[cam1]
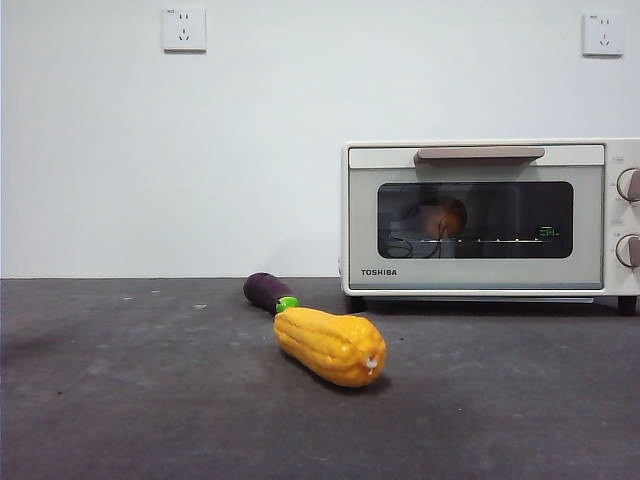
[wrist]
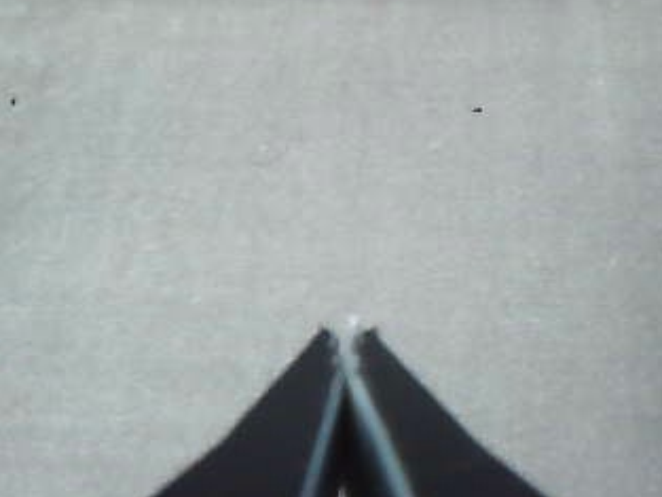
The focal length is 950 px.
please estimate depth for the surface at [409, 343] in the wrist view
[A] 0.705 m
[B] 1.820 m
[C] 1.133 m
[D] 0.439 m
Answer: [D]
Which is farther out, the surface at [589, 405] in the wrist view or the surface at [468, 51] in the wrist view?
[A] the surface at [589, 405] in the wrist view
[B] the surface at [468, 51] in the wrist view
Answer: [B]
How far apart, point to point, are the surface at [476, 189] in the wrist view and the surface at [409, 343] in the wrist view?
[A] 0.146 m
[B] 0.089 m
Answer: [B]
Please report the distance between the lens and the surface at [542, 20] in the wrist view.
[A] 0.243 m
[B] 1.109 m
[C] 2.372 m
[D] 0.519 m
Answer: [D]
